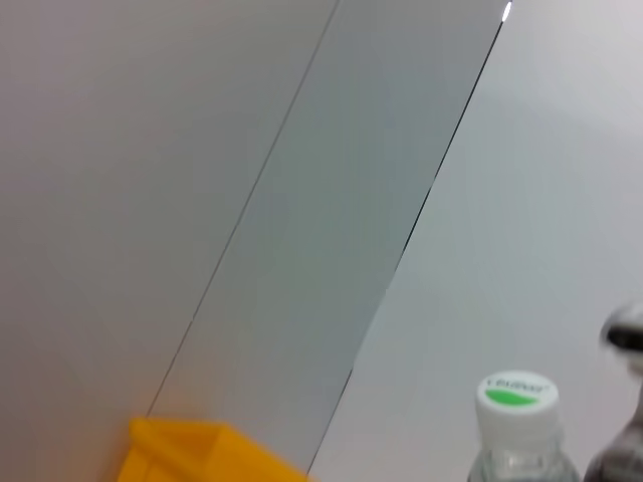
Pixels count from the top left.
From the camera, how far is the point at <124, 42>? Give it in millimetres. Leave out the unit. 409
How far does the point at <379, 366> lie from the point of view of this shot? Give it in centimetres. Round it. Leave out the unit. 89
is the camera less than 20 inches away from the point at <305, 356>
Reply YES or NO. NO.
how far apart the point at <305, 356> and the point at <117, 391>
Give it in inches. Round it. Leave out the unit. 12
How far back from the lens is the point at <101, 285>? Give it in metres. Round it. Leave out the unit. 0.45
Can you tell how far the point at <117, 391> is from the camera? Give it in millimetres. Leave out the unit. 499
